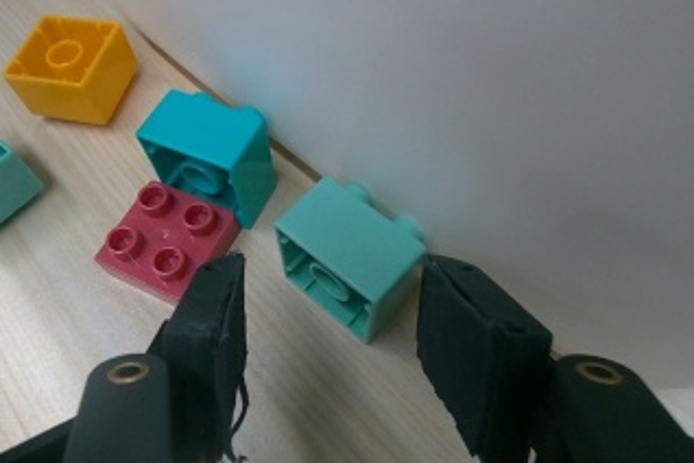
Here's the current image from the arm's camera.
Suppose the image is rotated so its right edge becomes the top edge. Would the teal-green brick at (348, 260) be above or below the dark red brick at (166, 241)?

above

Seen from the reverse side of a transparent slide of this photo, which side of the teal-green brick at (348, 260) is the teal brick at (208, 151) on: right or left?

right

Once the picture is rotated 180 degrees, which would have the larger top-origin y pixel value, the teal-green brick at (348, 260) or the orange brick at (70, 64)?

the orange brick

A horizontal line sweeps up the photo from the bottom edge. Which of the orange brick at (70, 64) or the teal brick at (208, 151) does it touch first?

the teal brick

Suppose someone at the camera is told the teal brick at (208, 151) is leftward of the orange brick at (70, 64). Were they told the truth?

no

